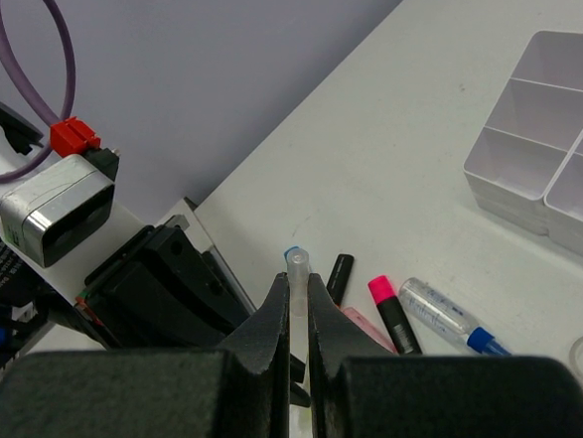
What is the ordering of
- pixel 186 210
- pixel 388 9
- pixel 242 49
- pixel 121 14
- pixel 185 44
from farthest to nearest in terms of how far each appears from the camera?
pixel 388 9 > pixel 186 210 > pixel 242 49 > pixel 185 44 > pixel 121 14

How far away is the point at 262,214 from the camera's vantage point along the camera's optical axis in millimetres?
688

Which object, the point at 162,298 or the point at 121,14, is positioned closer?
the point at 162,298

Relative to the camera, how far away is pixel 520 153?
0.400 meters

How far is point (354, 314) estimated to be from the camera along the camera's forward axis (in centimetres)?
47.4

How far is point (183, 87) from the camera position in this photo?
2.416ft

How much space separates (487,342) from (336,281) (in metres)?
0.197

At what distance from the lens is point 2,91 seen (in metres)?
0.608

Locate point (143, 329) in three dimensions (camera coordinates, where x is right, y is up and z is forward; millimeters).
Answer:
(-75, -56, 199)

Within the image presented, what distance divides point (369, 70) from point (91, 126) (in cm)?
51.7

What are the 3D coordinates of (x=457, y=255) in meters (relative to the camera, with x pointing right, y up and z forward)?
(0.195, -0.043, 0.450)

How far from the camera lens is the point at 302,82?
85.0cm

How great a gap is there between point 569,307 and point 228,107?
0.664 metres

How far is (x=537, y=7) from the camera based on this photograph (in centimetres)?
59.1

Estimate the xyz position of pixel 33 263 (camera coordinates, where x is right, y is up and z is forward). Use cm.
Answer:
(-12.2, -2.1, 18.6)

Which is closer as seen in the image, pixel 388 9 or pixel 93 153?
pixel 93 153

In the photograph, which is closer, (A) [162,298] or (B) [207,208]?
(A) [162,298]

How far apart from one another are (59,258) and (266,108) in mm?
702

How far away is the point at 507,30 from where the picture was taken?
60.3 centimetres

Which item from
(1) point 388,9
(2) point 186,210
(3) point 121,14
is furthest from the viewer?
(1) point 388,9

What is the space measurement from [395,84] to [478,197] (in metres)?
0.315

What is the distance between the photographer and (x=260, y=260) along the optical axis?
0.628 metres

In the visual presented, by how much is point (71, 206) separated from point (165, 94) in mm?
616
